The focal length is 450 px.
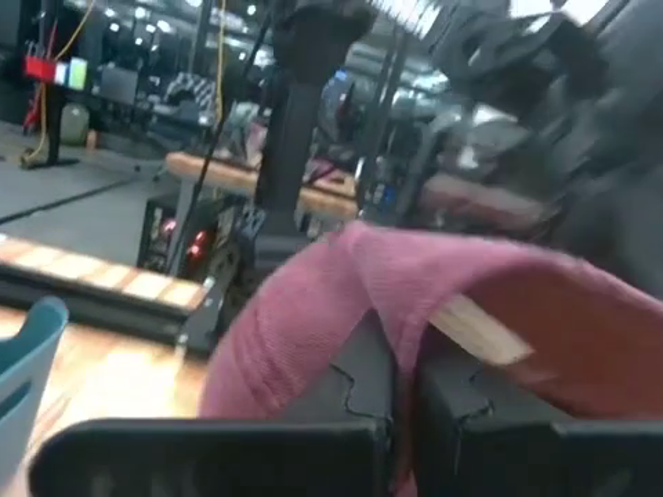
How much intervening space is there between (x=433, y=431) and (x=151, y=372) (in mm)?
479

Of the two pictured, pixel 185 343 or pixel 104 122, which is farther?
pixel 104 122

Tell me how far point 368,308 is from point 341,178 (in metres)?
2.012

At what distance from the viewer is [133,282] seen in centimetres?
65.9

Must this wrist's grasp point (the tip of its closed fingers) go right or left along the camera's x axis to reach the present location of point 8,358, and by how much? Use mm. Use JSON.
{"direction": "left", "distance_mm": 262}

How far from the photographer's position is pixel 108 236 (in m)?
2.942

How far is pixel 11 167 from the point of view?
375.7cm

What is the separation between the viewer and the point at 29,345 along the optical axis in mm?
344

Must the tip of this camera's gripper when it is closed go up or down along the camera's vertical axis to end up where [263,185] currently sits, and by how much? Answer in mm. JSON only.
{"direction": "up", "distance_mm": 91}

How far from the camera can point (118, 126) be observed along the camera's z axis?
4.520 metres

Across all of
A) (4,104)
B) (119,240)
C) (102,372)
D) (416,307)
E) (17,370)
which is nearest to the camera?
(416,307)

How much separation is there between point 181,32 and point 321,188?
3.159 metres

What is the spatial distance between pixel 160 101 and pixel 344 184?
9.171 feet

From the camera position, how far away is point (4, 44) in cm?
431.1

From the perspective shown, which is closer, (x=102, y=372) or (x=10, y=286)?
(x=102, y=372)

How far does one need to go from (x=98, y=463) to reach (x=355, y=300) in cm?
6.8

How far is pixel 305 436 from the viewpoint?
0.115 ft

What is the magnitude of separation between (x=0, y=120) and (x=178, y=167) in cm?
391.2

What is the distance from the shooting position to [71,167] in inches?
165.88

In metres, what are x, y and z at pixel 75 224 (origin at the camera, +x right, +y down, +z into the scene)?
(-1.675, -0.158, 3.001)

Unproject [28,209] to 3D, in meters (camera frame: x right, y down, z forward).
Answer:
(-2.002, -0.261, 3.039)

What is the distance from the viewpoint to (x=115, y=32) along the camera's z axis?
13.542ft

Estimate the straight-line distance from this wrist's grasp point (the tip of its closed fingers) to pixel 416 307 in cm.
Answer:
2.6

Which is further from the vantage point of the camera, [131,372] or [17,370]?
[131,372]

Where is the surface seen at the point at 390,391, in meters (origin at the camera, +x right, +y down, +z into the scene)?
(0.009, 0.021, 0.067)

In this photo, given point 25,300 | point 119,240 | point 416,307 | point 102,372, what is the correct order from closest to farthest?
point 416,307, point 102,372, point 25,300, point 119,240

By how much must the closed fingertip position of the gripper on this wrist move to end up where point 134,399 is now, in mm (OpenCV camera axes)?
(-206, 127, 332)
